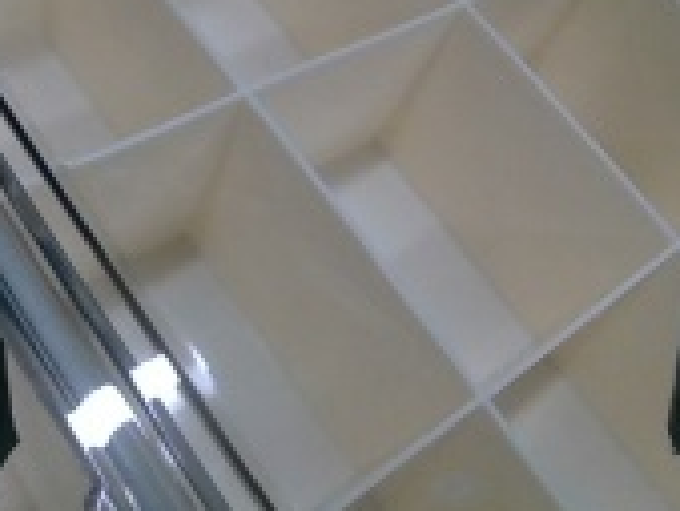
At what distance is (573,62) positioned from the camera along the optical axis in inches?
9.08

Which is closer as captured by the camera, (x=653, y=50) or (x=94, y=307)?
(x=94, y=307)

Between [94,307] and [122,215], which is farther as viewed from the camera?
[122,215]

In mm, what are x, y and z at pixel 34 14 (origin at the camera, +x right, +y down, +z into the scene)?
(-67, -53, 184)

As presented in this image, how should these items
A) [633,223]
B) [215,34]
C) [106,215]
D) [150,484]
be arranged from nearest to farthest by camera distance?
[150,484], [106,215], [633,223], [215,34]

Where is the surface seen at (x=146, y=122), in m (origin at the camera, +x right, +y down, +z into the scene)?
(-0.039, -0.027, 0.173)

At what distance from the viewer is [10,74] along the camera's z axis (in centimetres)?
18.5

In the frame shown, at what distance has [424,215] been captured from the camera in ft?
0.691

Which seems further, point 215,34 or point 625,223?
point 215,34

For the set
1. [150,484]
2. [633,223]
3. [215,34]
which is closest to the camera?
[150,484]

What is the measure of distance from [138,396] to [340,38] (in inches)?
5.66

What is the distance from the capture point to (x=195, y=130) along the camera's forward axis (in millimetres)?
144

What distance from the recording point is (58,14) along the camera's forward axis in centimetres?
18.2

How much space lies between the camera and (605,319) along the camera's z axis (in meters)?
0.186

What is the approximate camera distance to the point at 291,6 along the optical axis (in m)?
0.215

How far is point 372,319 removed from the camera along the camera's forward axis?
14.8cm

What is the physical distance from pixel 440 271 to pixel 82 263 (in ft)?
0.427

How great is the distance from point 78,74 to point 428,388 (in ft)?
0.337

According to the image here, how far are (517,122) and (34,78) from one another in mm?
104

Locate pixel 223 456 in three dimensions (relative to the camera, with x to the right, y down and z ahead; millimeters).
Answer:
(-11, 19, 80)

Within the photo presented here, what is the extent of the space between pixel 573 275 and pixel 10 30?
0.432 feet

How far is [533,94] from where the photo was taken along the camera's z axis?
0.578 feet

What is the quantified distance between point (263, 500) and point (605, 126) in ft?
0.584
